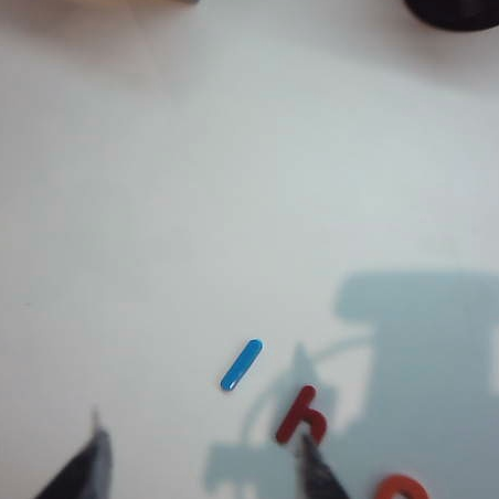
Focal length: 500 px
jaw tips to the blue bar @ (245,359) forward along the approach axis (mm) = 142
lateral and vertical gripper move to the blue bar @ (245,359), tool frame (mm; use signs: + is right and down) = [5, 115]
